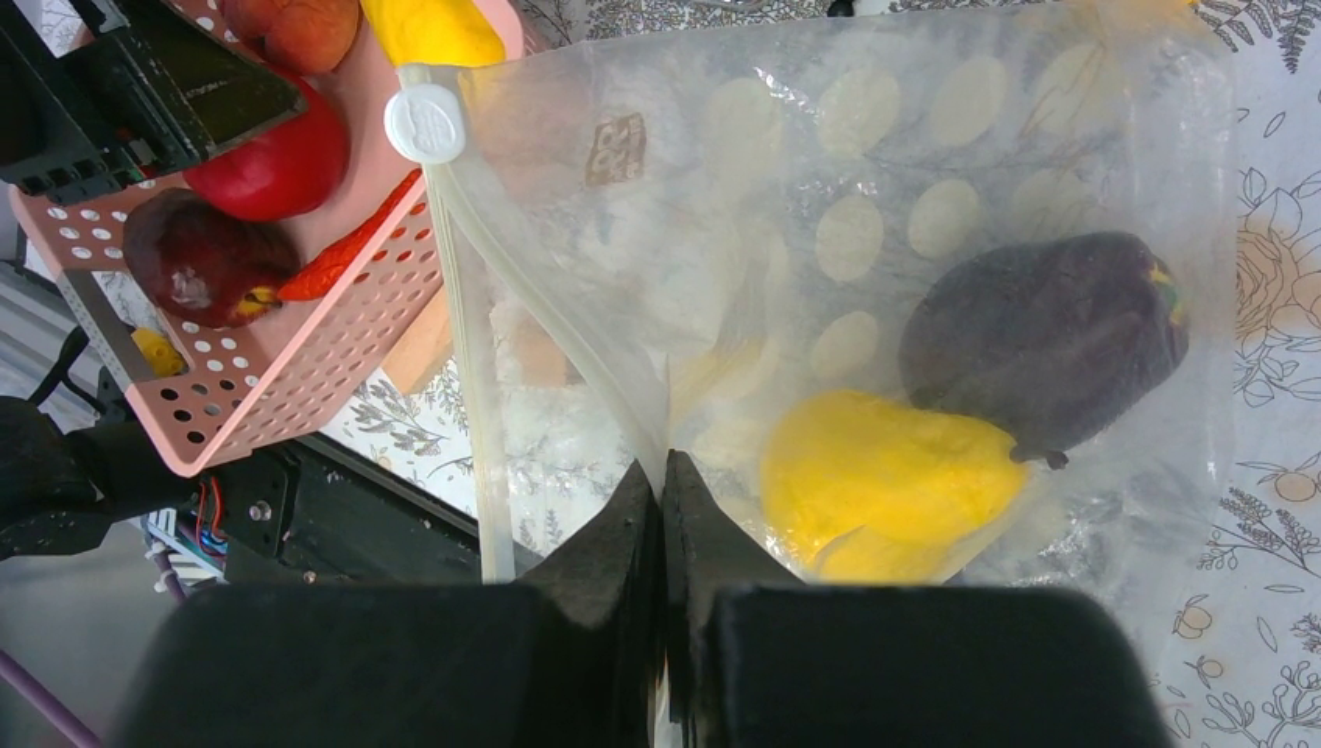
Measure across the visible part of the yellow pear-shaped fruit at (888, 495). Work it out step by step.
Physical size ≈ 7.8 cm
Edge pixels: (761, 466), (996, 521)
Size in pixels = √((996 - 761)² + (521 - 466)²) = 241 px
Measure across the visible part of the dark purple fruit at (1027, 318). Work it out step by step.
Physical size ≈ 7.8 cm
Edge pixels: (978, 256), (1111, 423)
Size in pixels = √((1111 - 978)² + (423 - 256)²) = 213 px
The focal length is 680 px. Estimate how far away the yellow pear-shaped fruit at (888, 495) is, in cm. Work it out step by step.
Depth = focal length · physical size / size in pixels = 680 · 7.8 / 241 = 22.0 cm
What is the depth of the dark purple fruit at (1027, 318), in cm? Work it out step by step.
Depth = focal length · physical size / size in pixels = 680 · 7.8 / 213 = 24.9 cm
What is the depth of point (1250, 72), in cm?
23.2
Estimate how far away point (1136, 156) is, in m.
0.247
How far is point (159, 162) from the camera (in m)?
0.276
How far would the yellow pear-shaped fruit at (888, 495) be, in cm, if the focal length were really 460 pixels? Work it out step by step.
Depth = focal length · physical size / size in pixels = 460 · 7.8 / 241 = 14.9 cm
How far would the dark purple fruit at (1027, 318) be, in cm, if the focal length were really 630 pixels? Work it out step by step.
Depth = focal length · physical size / size in pixels = 630 · 7.8 / 213 = 23.1 cm
